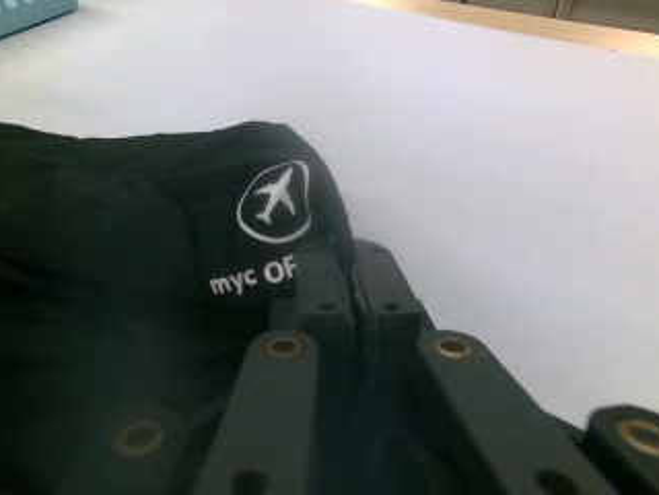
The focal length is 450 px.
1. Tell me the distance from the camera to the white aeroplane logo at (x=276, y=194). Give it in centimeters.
14.2 cm
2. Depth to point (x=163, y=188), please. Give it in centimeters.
16.9 cm
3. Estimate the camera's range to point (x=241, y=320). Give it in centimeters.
13.3 cm
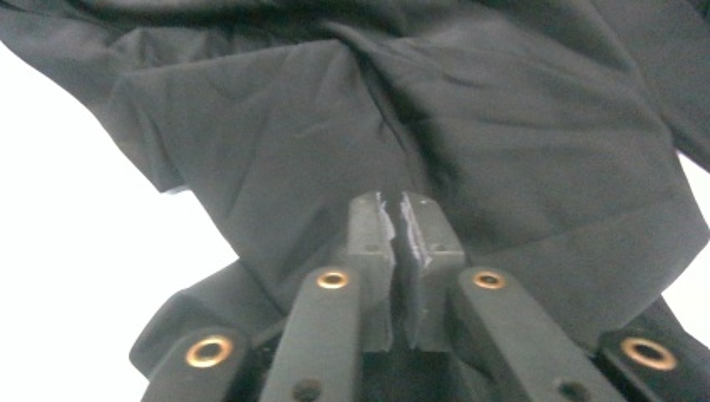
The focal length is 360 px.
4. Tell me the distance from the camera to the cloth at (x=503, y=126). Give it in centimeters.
12.9 cm
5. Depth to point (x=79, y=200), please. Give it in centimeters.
11.4 cm
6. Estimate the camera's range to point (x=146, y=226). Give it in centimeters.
11.2 cm
